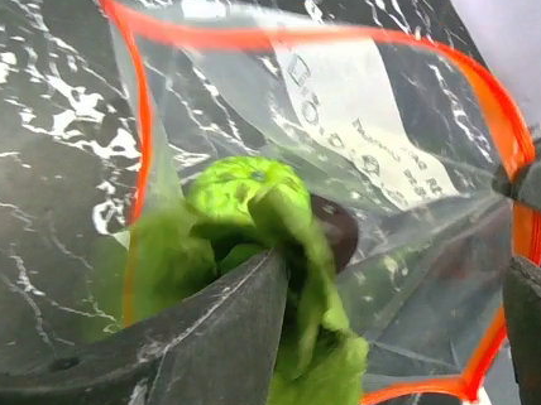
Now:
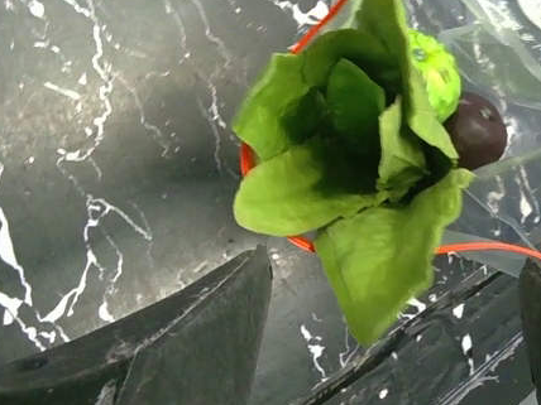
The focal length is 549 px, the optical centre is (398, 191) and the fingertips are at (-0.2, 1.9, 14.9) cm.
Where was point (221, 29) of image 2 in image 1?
[12, 191]
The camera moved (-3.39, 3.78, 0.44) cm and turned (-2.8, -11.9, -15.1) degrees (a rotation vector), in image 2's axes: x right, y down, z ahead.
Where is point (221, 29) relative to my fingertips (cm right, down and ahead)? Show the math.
In image 1: (12, 191)
Lens distortion: small
With the camera's turn undone = (12, 191) rotated by (2.8, 11.9, 15.1) degrees = (175, 90)
Parallax in y = 90 - 29 = 61 px
Pixels from centre = 90 - 191 = -101 px
Depth = (focal length * move down - pixels from centre * move ahead) / parallax = (549 * 3.78 - (-101) * 0.44) / 61 = (2075.22 - (-44.44)) / 61 = 2119.66 / 61 = 34.7 cm
Right of the camera ≈ -11.3 cm
Down from the camera ≈ -10.4 cm
Offset = (right, down, depth) - fingertips = (-11.3, -10.4, 34.7) - (-0.2, 1.9, 14.9) = (-11.1, -12.3, 19.8) cm
Between the fingers? no
